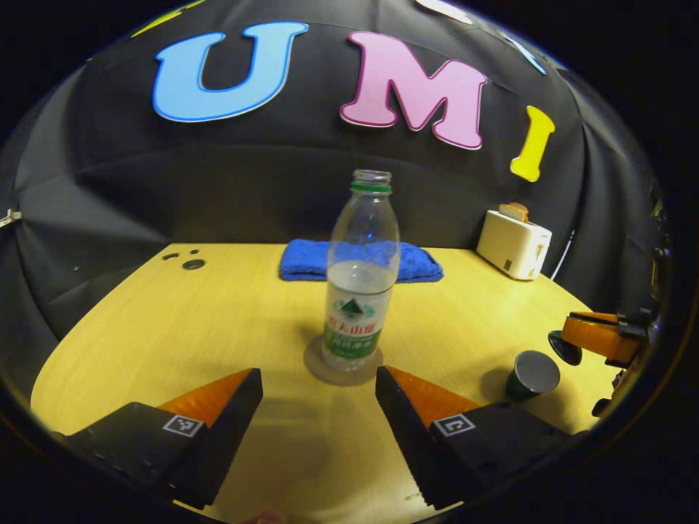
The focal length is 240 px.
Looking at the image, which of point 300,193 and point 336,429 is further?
point 300,193

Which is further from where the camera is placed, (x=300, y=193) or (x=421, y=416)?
(x=300, y=193)

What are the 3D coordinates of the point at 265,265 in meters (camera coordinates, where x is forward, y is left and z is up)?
(0.465, 0.176, -0.008)

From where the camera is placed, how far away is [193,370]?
202 millimetres

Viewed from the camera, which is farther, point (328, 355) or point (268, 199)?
point (268, 199)

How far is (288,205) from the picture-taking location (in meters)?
0.49

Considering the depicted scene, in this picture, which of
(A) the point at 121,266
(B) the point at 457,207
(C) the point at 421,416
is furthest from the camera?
(B) the point at 457,207

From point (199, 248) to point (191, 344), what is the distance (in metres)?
0.35

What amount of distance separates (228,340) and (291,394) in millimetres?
122

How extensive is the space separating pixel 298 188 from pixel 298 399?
445mm

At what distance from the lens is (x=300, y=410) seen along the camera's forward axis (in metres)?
0.19

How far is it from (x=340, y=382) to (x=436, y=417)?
0.17 meters

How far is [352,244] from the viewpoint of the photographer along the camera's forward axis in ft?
0.59

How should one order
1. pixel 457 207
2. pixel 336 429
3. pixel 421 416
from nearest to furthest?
pixel 421 416 → pixel 336 429 → pixel 457 207

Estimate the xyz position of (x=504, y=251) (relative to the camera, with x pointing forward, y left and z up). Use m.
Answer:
(0.564, -0.452, 0.036)

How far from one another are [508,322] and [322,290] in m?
0.37

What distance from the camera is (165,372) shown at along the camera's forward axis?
0.18 meters

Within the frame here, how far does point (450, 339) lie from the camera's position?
316mm

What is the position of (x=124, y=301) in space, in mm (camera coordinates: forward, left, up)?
(267, 401, -82)

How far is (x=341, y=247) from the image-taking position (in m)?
0.18

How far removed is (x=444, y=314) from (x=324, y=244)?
31.5 centimetres

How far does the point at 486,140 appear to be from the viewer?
17.43 inches

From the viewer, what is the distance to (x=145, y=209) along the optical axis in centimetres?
39.3
